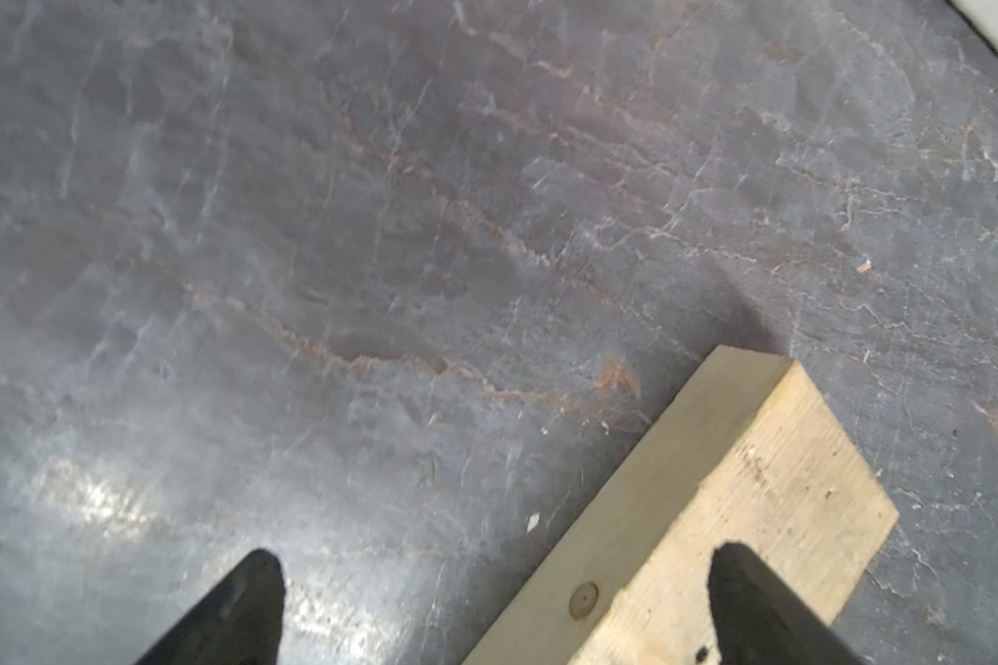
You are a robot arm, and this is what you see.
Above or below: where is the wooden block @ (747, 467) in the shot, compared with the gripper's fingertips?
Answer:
In the shot, the wooden block @ (747, 467) is above the gripper's fingertips.
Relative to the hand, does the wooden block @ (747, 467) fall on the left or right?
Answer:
Right.
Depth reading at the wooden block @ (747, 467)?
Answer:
Somewhere near 17.8 cm.
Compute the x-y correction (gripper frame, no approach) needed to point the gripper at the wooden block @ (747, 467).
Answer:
It's 8.5 cm right and 4.4 cm down.
